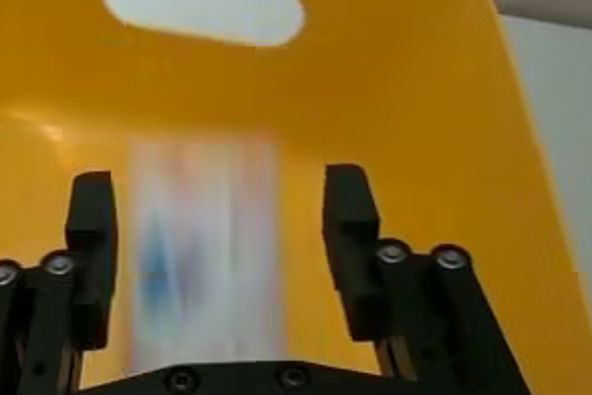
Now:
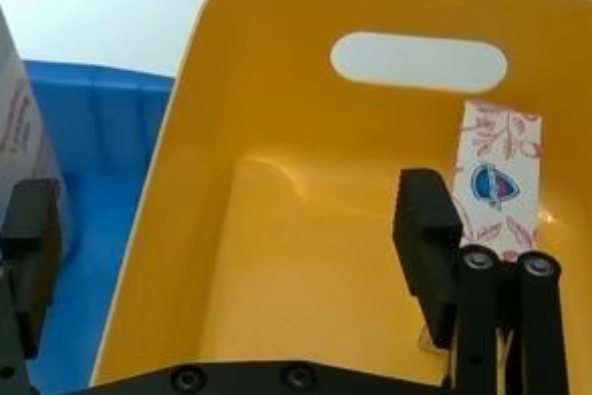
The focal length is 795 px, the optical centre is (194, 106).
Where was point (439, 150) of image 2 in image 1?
[225, 113]
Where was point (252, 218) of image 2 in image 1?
[1, 185]
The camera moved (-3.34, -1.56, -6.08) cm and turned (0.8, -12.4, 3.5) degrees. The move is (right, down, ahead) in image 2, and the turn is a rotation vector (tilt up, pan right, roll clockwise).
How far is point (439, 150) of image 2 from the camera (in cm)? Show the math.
Same point in image 1: (225, 113)
Lens distortion: small
With the camera's turn undone = (225, 113) rotated by (-0.8, 12.4, -3.5) degrees = (402, 117)
Shift in x = 402 - 439 = -37 px
Pixels from centre = 402 - 194 = 208 px
Depth = (focal length × move right - pixels from centre × move ahead) / shift = (795 × (-3.34) - 208 × (-6.08)) / (-37) = (-2655.3 - (-1264.64)) / (-37) = -1390.66 / (-37) = 37.6 cm
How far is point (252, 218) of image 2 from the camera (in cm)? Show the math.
Same point in image 1: (1, 185)
Lens distortion: small
With the camera's turn undone = (1, 185) rotated by (-0.8, 12.4, -3.5) degrees = (182, 200)
Shift in x = 182 - 252 = -70 px
Pixels from centre = 182 - 194 = -12 px
Depth = (focal length × move right - pixels from centre × move ahead) / shift = (795 × (-3.34) - (-12) × (-6.08)) / (-70) = (-2655.3 - 72.96) / (-70) = -2728.26 / (-70) = 39.0 cm
